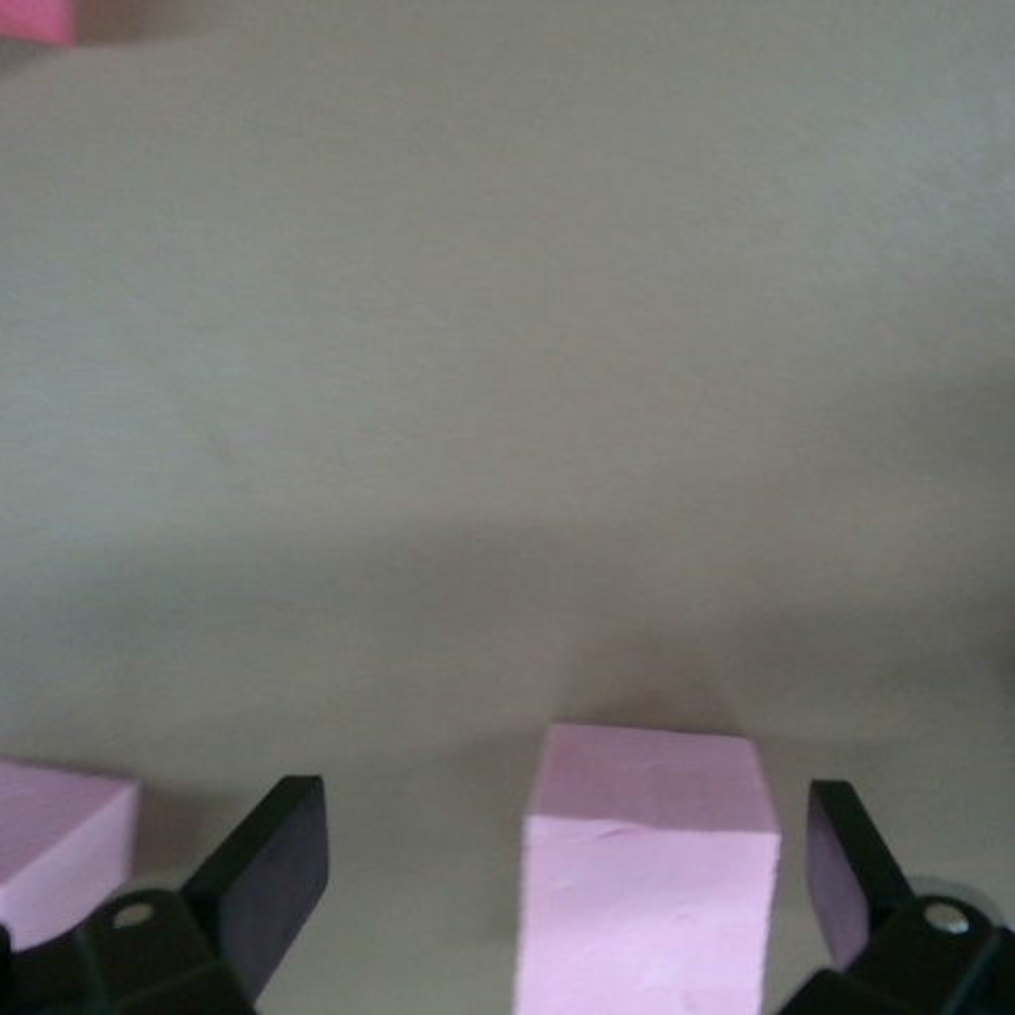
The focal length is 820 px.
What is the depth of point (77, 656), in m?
0.26
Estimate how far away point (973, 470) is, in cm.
24.4
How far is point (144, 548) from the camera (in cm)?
25.3
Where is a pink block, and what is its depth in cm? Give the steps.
Position in the image: (643, 868)
Opposite edges: (520, 868), (773, 881)
Size in pixels = √((773 - 520)² + (881 - 868)²) = 253 px
Physical size ≈ 6.1 cm
Depth = focal length · physical size / size in pixels = 820 · 6.1 / 253 = 19.8 cm
